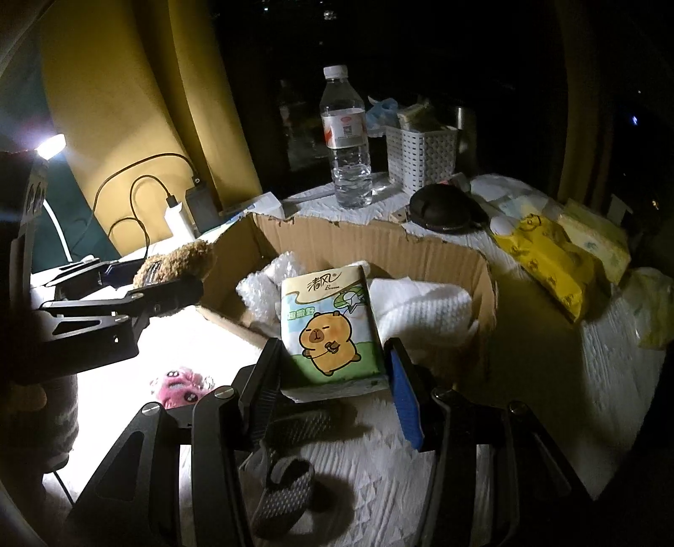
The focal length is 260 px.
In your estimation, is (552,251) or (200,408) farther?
(552,251)

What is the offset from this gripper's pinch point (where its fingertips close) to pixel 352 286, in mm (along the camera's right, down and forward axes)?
(8, -30, 0)

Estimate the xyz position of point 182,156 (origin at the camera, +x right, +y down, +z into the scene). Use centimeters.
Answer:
(-21.6, -16.8, 29.5)

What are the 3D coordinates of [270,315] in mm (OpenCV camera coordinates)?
(-59, 39, 236)

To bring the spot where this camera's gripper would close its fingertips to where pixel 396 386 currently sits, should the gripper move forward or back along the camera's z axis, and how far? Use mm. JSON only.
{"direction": "back", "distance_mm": 32}

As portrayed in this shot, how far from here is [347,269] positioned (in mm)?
138

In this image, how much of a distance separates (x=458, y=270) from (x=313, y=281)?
0.142 m

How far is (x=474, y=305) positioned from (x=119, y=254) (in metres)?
0.574

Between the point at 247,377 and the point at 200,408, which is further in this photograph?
the point at 247,377

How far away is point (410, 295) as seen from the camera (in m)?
0.189

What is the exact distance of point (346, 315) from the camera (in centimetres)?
11.9

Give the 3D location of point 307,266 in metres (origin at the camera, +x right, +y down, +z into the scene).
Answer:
(-0.031, -0.009, 0.302)

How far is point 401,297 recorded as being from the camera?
7.59 inches

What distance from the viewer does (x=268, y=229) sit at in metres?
0.293

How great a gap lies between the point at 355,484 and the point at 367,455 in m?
0.026

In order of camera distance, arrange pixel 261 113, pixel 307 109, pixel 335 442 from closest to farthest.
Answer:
pixel 335 442
pixel 261 113
pixel 307 109

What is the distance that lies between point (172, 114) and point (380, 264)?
0.353 m

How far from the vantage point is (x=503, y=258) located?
0.278 metres

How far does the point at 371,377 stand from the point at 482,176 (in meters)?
0.437

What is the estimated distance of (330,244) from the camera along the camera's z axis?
26.4cm

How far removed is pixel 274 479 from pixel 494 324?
17.3 cm

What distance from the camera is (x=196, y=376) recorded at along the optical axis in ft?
0.690

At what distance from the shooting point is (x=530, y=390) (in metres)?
0.161

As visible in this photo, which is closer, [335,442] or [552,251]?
[335,442]

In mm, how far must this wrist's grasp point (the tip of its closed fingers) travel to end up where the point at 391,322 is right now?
62

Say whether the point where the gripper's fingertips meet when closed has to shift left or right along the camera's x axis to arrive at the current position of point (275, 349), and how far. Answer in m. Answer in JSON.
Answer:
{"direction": "left", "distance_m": 0.027}

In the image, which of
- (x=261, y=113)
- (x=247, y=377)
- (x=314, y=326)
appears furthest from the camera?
(x=261, y=113)
